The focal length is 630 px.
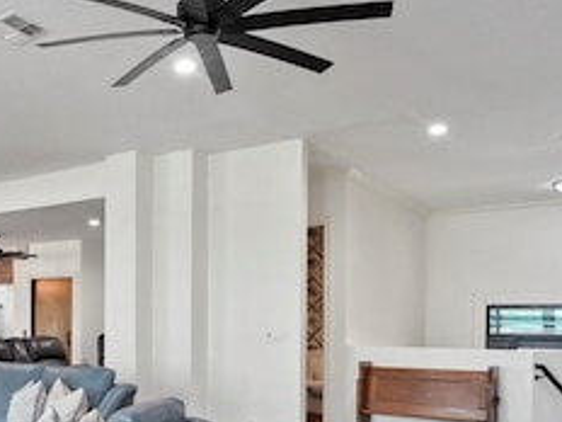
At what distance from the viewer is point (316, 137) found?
19.3 feet

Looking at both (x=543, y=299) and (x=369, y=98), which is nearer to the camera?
(x=369, y=98)

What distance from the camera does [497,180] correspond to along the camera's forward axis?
7.94 metres

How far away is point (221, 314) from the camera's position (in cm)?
611

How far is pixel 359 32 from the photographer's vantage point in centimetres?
385

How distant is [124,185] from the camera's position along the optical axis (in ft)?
19.8

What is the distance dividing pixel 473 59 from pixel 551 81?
763mm

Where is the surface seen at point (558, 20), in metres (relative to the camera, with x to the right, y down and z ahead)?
(1.31, -0.90, 3.89)

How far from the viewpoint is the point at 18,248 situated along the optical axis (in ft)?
34.9

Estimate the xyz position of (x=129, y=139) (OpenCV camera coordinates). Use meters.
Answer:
(-1.37, -0.62, 5.61)

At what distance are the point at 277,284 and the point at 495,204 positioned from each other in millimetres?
4547

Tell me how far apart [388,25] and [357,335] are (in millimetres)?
4276

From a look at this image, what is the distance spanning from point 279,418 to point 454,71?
124 inches

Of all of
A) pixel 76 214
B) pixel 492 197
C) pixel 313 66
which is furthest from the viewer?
pixel 492 197

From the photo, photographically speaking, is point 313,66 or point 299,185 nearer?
point 313,66

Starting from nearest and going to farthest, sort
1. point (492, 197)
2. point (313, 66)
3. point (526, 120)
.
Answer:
point (313, 66), point (526, 120), point (492, 197)

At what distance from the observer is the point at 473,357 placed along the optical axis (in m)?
6.56

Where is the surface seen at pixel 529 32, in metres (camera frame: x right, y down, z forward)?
(1.22, -0.88, 4.01)

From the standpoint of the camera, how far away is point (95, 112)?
481 centimetres

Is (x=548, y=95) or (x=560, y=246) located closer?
(x=548, y=95)

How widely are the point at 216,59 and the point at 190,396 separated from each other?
362 cm

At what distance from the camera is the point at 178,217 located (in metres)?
6.09

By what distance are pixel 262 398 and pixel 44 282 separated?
6946 mm
